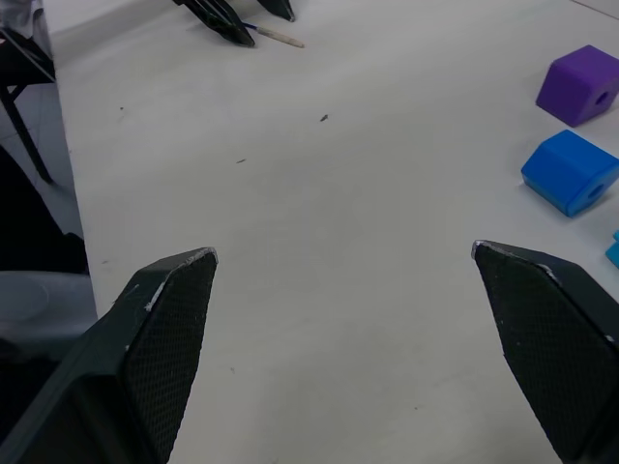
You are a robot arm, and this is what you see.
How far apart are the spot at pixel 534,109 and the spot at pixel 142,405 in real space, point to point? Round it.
~10 inches
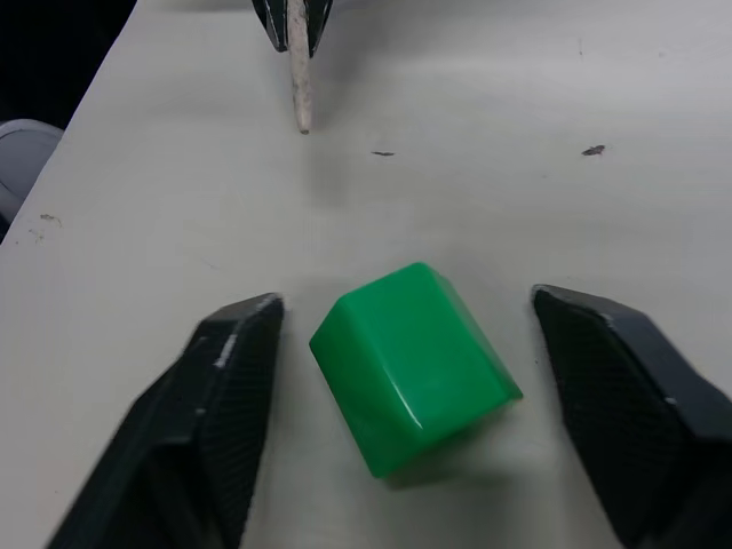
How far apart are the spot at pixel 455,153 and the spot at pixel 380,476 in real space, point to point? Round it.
~3 inches
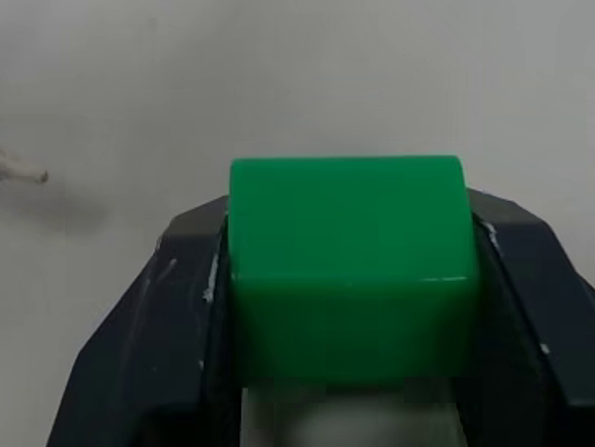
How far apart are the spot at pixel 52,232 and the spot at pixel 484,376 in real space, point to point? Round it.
~3 inches
